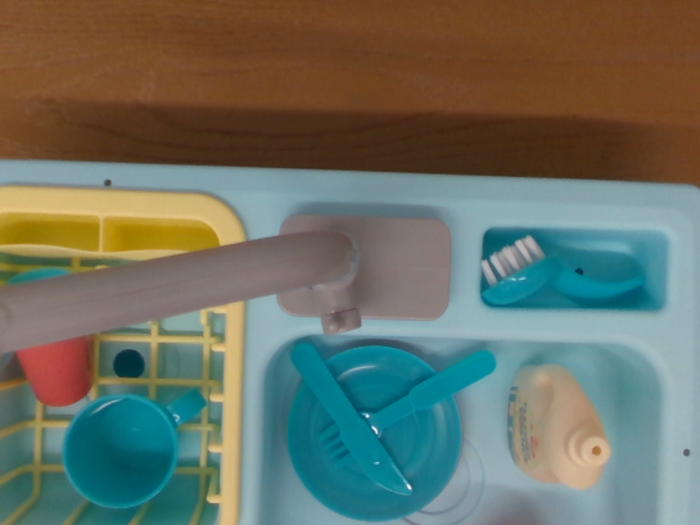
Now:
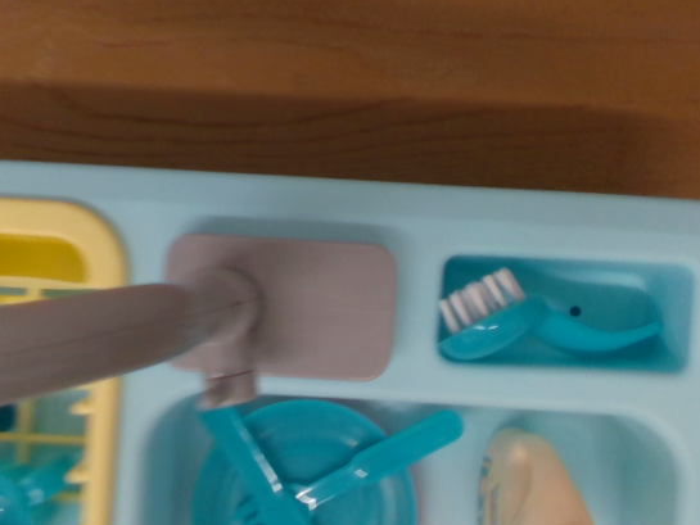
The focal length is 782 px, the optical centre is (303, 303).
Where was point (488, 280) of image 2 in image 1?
[519, 244]
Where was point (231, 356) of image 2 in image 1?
[342, 296]
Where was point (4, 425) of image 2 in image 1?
[136, 372]
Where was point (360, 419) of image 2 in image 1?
[416, 360]
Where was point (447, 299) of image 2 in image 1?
[488, 259]
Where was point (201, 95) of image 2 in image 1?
[275, 111]
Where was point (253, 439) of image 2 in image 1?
[333, 378]
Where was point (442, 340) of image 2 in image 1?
[484, 291]
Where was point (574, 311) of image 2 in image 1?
[578, 271]
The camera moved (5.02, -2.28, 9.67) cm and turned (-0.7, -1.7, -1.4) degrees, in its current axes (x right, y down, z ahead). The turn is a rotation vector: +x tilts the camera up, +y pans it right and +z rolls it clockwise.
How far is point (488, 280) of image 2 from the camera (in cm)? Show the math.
Same point in image 1: (519, 244)
Lens distortion: small
With the camera's turn undone = (519, 244) rotated by (0.7, 1.7, 1.4) degrees = (546, 239)
Shift in x = 546 - 488 = 58 px
Pixels from centre = 546 - 303 = 243 px
Depth = (focal length · move right - pixels from centre · move ahead) / shift = (782 · 5.02 - 243 · 9.67) / 58 = (3925.64 - 2349.81) / 58 = 1575.83 / 58 = 27.2 cm
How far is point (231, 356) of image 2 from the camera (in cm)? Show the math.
Same point in image 1: (342, 296)
Lens distortion: small
With the camera's turn undone = (342, 296) rotated by (0.7, 1.7, 1.4) degrees = (366, 288)
Shift in x = 366 - 231 = 135 px
Pixels from centre = 366 - 303 = 63 px
Depth = (focal length · move right - pixels from centre · move ahead) / shift = (782 · 5.02 - 63 · 9.67) / 135 = (3925.64 - 609.21) / 135 = 3316.43 / 135 = 24.6 cm
